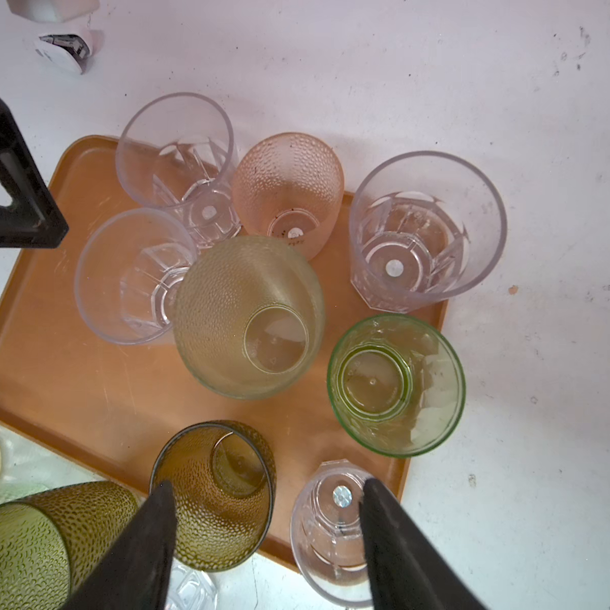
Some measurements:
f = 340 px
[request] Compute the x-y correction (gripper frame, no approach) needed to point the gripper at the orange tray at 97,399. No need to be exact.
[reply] Left: 14 cm, down: 12 cm
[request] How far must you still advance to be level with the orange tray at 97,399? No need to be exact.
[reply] Approx. 17 cm
